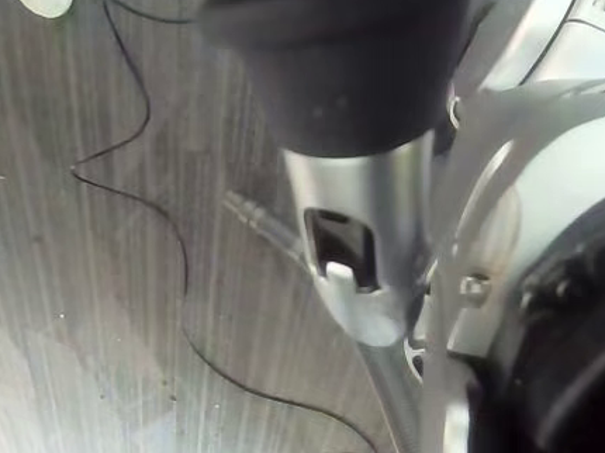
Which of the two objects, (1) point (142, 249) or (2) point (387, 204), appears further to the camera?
(1) point (142, 249)

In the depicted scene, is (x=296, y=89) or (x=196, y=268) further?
(x=196, y=268)

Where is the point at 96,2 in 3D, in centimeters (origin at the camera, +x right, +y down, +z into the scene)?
(-30.6, -33.4, 60.7)

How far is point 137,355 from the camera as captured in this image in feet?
2.95

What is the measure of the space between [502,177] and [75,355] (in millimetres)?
1024

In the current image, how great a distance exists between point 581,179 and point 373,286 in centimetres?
6.6

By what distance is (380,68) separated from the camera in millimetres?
96

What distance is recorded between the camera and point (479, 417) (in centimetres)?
9.2

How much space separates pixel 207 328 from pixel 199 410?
223mm

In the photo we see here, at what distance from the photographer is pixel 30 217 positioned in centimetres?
80.6

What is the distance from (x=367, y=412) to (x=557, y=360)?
0.84 metres

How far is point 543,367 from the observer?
0.10m

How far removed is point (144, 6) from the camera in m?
0.60

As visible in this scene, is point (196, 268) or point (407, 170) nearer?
point (407, 170)

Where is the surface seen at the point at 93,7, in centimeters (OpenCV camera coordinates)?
(-31.2, -32.7, 61.0)

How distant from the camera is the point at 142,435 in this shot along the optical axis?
3.225 feet

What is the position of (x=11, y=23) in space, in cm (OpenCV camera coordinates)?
(-46.9, -32.9, 64.9)

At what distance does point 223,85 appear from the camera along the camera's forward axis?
24.83 inches

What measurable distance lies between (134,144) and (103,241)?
21.9cm

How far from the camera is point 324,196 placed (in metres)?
0.10

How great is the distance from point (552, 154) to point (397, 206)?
65mm
